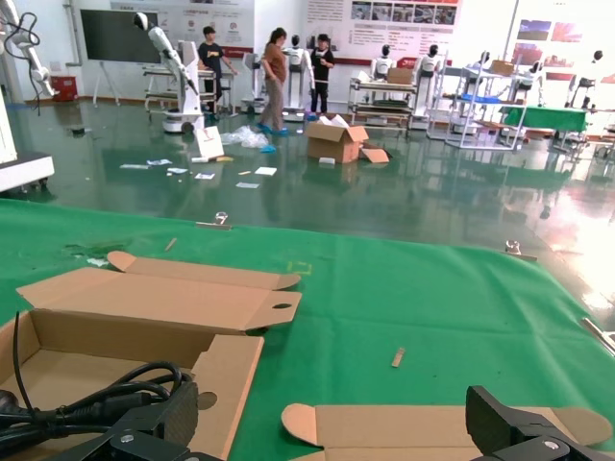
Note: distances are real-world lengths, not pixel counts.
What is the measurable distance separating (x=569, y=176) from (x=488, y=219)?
6.291 ft

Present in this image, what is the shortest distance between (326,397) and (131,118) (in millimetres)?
5528

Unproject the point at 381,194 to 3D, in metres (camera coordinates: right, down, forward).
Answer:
(0.592, -0.316, 3.088)

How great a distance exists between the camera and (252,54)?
214.52 inches

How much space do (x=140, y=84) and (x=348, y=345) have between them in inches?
243.82

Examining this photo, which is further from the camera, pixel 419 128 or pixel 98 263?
pixel 419 128

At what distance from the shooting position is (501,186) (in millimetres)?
3473

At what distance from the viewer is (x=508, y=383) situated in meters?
0.423

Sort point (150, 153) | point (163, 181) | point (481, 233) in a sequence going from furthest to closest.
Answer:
1. point (150, 153)
2. point (163, 181)
3. point (481, 233)

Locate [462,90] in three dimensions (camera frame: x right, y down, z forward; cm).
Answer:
(190.4, -177.1, 465.2)

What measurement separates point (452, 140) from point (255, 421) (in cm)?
488.7

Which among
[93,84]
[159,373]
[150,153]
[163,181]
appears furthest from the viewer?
[93,84]

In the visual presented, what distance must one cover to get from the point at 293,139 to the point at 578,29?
373.8 centimetres

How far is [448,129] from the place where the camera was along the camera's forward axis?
4.734m

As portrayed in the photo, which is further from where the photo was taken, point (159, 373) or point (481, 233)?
point (481, 233)

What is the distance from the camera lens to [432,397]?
39.6cm

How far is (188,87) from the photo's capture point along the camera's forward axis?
4.480 metres

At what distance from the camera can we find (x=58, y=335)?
0.396 m

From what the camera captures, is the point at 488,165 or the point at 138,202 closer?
the point at 138,202

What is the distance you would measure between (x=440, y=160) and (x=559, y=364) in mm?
3752

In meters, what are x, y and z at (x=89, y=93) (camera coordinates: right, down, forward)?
(-3.373, -2.142, 5.720)

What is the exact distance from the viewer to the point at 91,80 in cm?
564.8

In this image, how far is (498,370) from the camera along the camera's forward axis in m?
0.441
